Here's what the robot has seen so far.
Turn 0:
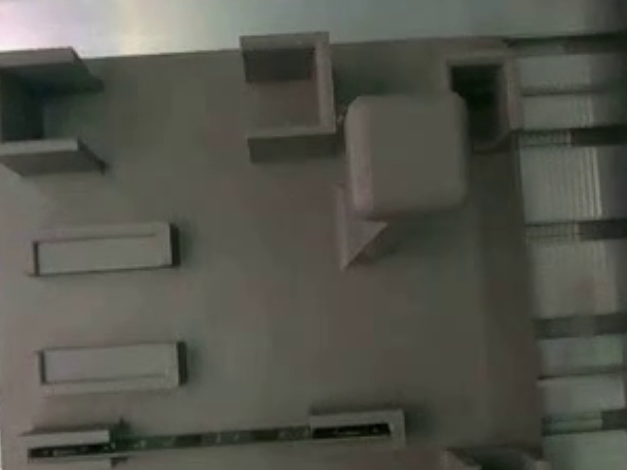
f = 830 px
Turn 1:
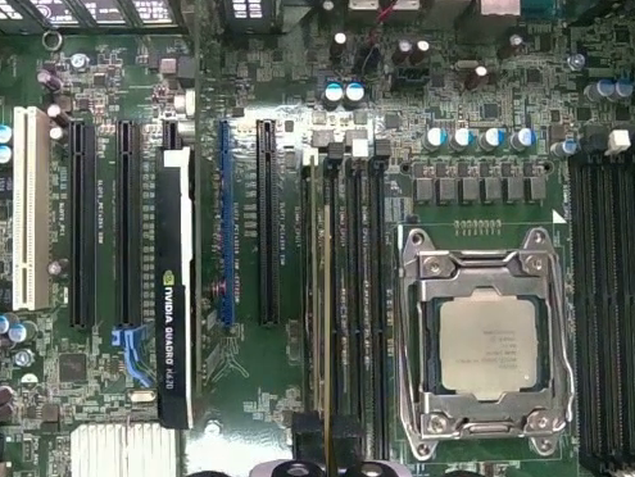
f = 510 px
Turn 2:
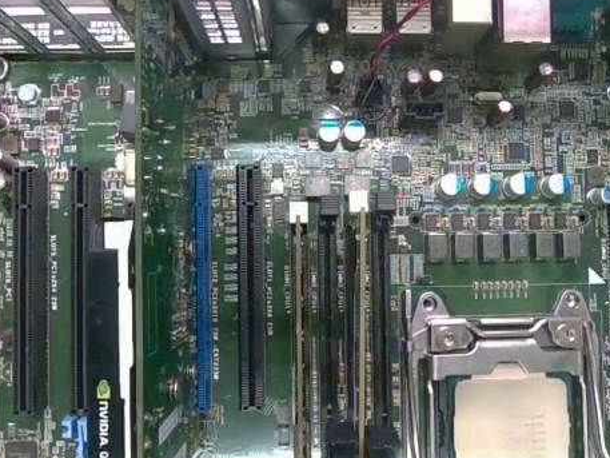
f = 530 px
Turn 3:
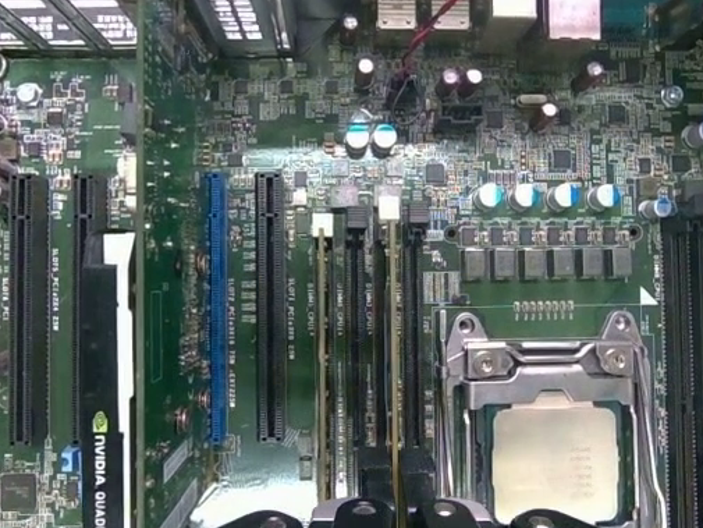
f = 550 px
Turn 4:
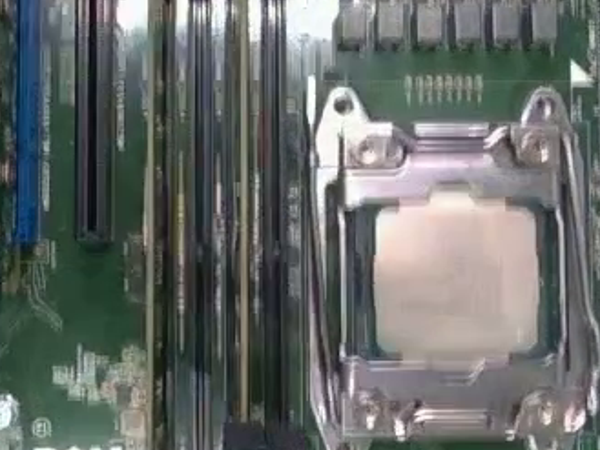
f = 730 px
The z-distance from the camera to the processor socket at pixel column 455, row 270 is 19.7cm.
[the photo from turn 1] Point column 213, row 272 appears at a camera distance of 17.8cm.
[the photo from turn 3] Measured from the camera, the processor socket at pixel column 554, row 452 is 18.6cm away.
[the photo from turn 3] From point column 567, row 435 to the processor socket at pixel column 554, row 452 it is 0.7cm.
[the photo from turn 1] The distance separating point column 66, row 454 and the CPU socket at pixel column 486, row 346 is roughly 19.0cm.
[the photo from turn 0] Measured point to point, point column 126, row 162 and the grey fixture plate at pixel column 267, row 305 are 8.1cm apart.
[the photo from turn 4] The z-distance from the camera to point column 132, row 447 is 19.6cm.
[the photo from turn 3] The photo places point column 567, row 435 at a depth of 18.6cm.
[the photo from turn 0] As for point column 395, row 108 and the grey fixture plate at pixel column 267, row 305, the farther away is the grey fixture plate at pixel column 267, row 305.
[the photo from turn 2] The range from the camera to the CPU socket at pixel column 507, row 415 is 19.1cm.
